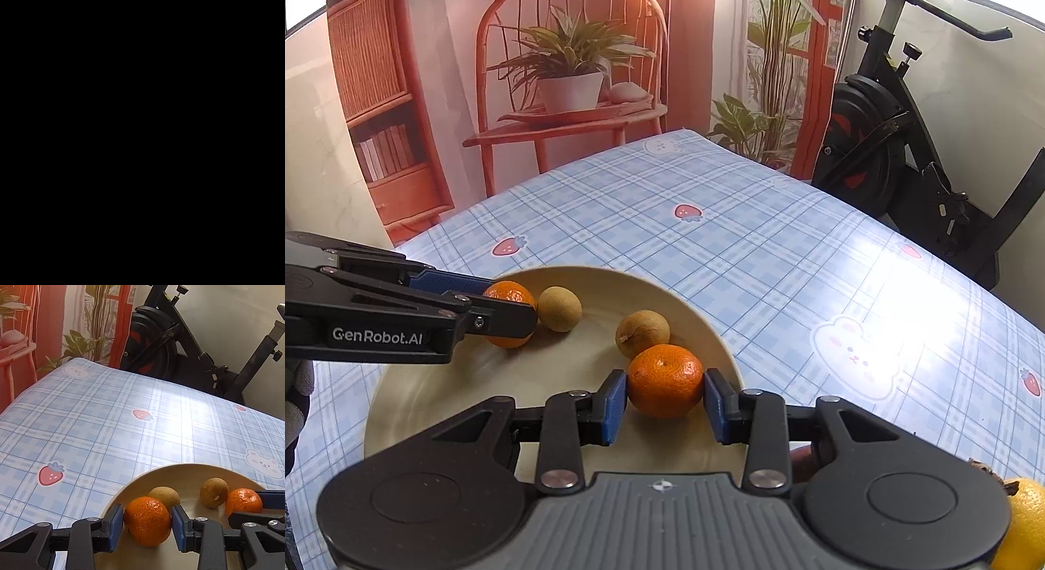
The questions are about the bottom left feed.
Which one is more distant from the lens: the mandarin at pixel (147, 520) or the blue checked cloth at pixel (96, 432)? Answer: the blue checked cloth
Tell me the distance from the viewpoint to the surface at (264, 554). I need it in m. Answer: 0.059 m
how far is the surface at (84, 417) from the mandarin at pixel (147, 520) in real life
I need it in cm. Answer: 19.1 cm
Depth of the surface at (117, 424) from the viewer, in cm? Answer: 28.9 cm
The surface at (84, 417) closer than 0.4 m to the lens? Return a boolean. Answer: true
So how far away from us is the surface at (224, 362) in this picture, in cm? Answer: 123.0 cm
